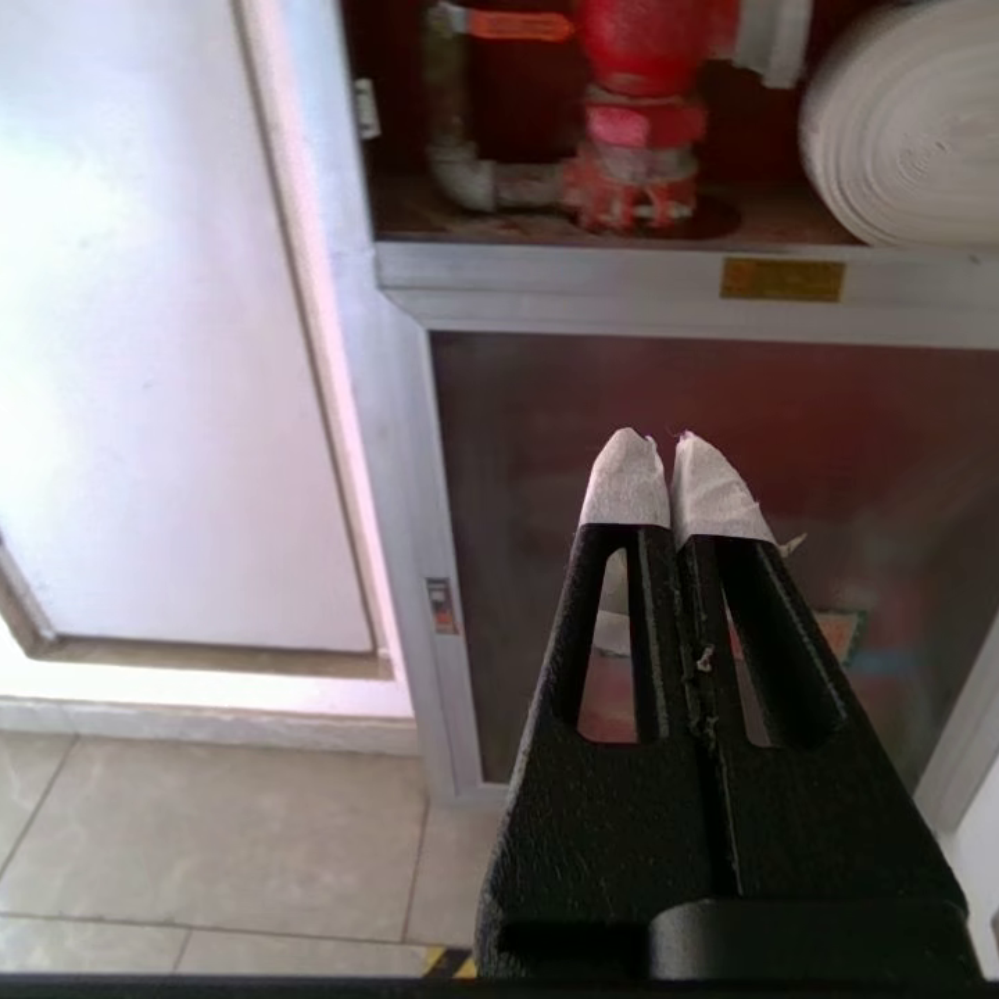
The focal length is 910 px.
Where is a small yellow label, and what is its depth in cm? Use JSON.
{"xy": [755, 275], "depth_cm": 68.3}
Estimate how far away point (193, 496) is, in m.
1.168
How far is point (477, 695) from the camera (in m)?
1.061
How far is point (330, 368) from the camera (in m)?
1.026
